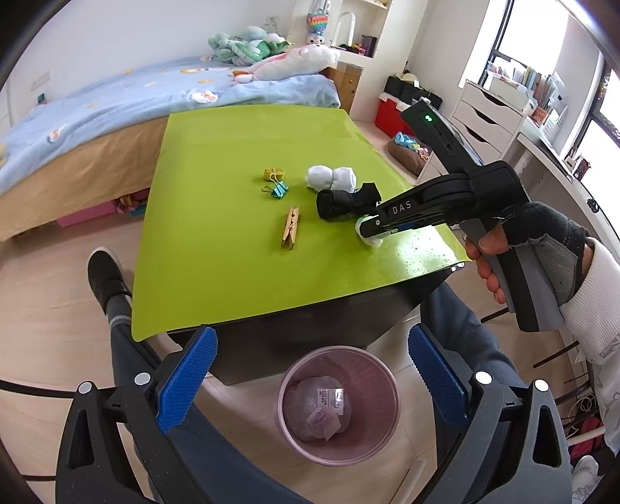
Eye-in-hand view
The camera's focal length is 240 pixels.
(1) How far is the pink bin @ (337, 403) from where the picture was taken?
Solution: Close to 470 millimeters.
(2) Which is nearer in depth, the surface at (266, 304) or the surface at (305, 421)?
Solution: The surface at (266, 304) is the nearer one.
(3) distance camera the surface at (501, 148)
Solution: The depth is 663 millimeters.
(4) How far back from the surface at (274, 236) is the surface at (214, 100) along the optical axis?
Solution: Depth difference is 226 millimeters.
